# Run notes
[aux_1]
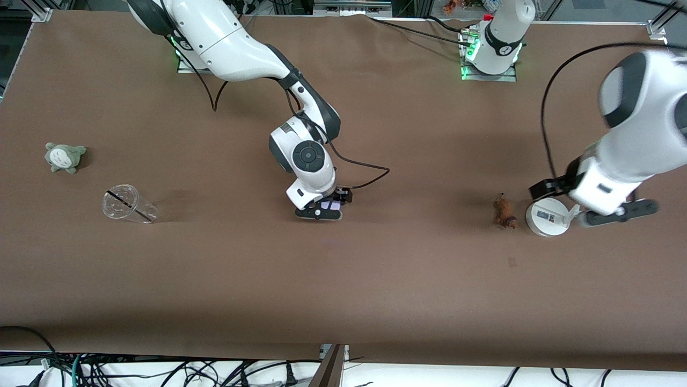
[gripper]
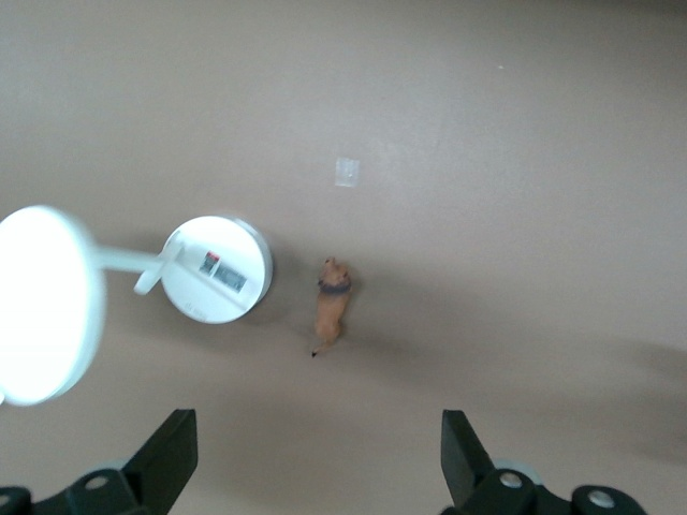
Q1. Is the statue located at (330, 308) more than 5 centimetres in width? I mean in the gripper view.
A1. No

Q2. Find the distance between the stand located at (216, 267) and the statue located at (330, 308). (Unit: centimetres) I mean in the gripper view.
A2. 14.0 centimetres

